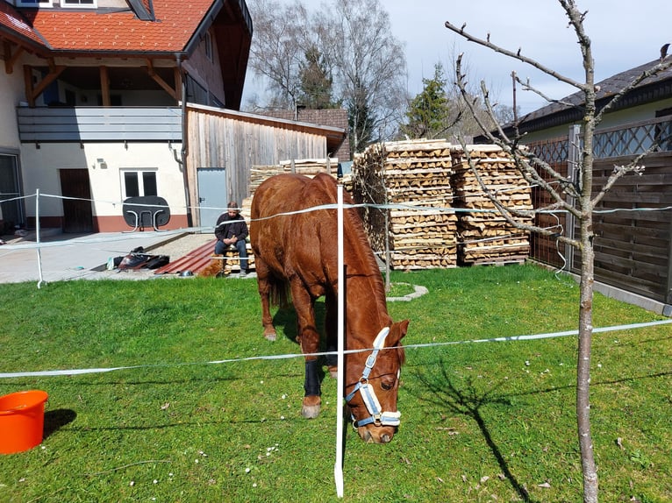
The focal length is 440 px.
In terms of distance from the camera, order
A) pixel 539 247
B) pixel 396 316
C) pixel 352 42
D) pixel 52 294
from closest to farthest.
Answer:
1. pixel 396 316
2. pixel 52 294
3. pixel 539 247
4. pixel 352 42

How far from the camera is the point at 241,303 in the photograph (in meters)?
7.02

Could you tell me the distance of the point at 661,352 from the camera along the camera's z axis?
4562 mm

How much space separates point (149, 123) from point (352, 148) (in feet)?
78.6

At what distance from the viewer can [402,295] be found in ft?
23.7

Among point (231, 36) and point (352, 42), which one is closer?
point (231, 36)

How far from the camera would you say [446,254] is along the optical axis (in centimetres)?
966

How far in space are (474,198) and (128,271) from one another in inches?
295

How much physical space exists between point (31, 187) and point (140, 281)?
10.1 m

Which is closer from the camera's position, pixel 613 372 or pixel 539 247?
pixel 613 372

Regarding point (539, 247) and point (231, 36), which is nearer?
point (539, 247)

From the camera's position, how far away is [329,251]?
11.3ft

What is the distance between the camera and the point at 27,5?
16.0 metres

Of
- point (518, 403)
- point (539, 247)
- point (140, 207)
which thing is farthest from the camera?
point (140, 207)

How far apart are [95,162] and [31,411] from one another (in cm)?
1455

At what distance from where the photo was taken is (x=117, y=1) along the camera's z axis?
16.2 meters

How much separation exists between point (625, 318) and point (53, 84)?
2020 centimetres

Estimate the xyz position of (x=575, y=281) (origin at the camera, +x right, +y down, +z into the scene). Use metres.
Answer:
(4.16, 0.52, 7.68)

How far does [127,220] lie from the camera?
14.9 m

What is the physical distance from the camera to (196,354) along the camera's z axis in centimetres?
497

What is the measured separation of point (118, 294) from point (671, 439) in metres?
7.49

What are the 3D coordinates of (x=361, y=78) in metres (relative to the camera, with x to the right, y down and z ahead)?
(2.04, -14.16, 36.22)

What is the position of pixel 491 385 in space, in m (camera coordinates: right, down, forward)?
(1.42, 1.22, 4.05)
